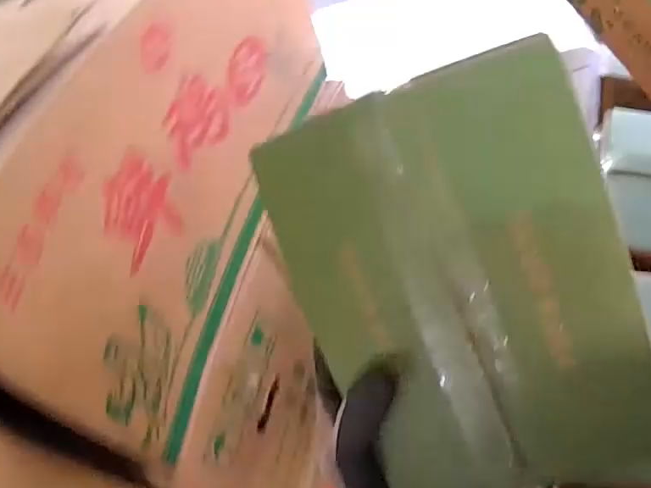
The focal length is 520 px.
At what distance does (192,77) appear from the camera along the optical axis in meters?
0.47

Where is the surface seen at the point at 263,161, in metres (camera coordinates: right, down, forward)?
(-0.039, -0.048, 0.310)

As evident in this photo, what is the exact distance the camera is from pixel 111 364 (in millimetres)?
398

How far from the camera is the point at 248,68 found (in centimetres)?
56.5

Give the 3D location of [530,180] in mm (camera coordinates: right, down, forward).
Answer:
(97, -31, 235)

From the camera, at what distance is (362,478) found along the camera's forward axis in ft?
1.04

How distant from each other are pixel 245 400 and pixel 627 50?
1.783 feet

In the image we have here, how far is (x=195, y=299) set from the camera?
1.658 feet

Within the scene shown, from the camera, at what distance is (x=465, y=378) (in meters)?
0.28

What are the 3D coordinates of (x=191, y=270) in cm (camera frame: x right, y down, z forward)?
(-13.4, 2.6, 50.1)

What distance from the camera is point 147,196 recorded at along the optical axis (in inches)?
17.03

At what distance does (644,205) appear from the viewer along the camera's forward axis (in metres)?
0.43

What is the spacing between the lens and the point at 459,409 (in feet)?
0.92
